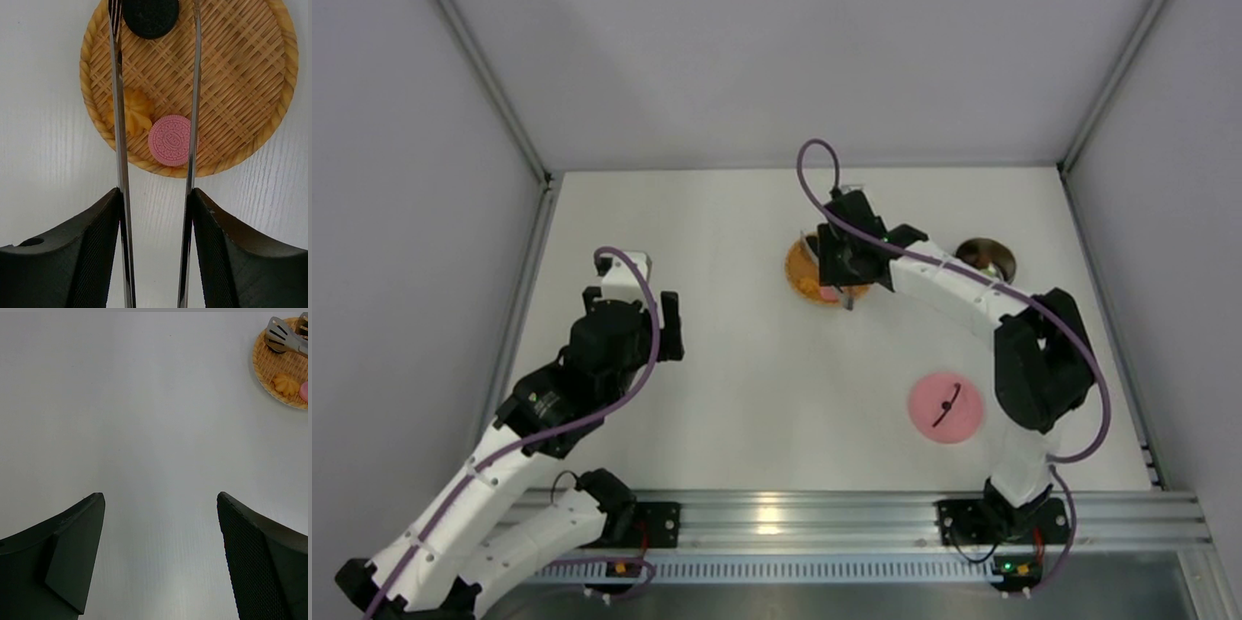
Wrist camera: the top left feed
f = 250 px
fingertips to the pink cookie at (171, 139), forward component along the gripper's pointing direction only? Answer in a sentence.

Along the tool axis, the pink cookie at (171, 139) sits beyond the tool tip by 7.2 cm.

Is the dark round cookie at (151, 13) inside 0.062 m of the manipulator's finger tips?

No

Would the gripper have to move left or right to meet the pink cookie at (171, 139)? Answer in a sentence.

For alignment with the pink cookie at (171, 139), the direction of travel is right.

